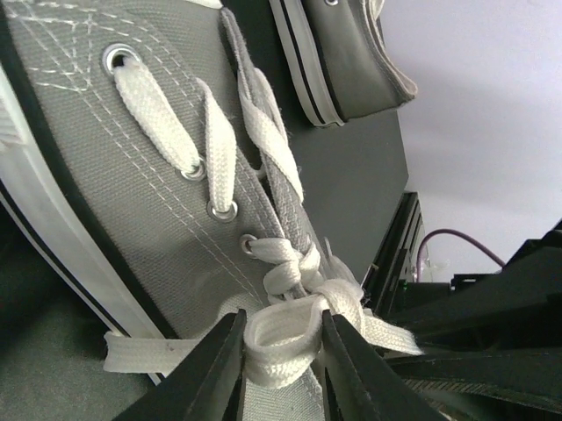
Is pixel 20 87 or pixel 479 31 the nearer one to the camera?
pixel 20 87

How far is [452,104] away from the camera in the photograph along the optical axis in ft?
1.854

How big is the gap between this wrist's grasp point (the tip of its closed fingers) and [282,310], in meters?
0.006

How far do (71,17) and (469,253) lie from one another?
0.721 m

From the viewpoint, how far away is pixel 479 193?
621 mm

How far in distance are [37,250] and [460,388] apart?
0.457 ft

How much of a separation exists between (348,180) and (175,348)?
0.270 m

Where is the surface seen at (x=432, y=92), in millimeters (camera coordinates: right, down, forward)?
(250, -200, 567)

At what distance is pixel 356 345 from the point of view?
0.234 feet

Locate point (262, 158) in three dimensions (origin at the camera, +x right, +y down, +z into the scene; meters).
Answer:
(-0.006, -0.017, 0.109)

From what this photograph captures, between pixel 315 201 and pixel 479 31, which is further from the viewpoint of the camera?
pixel 479 31

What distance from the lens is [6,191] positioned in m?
0.083

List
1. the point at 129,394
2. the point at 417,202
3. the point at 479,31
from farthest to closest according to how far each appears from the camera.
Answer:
the point at 417,202
the point at 479,31
the point at 129,394

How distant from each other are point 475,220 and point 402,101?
1.672 ft

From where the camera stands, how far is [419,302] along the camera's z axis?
402 millimetres

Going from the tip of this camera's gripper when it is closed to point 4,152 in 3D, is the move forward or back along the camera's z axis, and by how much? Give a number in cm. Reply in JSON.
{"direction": "back", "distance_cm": 1.7}

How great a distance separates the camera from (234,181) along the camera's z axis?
10.5cm

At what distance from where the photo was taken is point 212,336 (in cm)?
7.5

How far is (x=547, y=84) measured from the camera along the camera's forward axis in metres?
0.512

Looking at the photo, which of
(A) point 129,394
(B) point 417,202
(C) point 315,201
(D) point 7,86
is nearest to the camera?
(D) point 7,86

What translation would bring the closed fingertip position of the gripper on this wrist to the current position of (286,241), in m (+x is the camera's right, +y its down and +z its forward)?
(0.001, -0.024, 0.010)

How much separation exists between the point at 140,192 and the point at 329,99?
0.592ft

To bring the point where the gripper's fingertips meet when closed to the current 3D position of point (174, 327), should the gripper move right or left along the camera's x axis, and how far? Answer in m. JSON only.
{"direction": "left", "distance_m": 0.033}

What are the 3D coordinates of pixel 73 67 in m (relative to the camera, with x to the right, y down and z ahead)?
(-0.049, -0.034, 0.080)

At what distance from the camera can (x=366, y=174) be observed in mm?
397

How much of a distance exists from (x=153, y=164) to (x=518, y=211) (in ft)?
2.267
